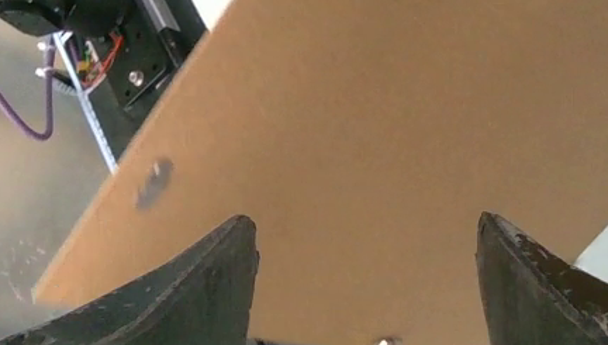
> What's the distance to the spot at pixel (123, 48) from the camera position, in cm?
60.7 centimetres
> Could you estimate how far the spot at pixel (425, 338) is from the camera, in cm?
37.0 centimetres
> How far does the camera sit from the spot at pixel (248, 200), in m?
0.252 metres
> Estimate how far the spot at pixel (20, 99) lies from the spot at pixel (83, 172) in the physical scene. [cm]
13.1 centimetres
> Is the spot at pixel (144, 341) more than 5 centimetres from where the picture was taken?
yes
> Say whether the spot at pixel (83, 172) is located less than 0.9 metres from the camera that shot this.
yes
